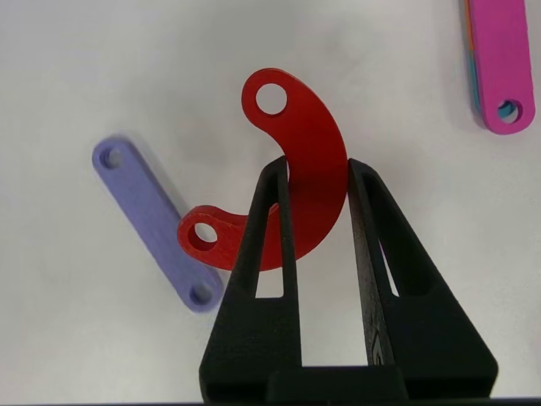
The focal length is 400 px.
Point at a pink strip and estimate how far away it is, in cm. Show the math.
Position in the image: (510, 26)
Opposite edges: (474, 54), (528, 48)
Apparent span = √((528 − 474)² + (54 − 48)²) = 54 px
Real span ≈ 2.1 cm
Distance = focal length × real span ÷ apparent span = 400 × 2.1 ÷ 54 = 15.6 cm
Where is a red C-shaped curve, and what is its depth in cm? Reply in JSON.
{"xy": [303, 130], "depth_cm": 12.1}
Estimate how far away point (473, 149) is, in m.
0.167
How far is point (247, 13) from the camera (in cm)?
17.5
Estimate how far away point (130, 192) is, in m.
0.173
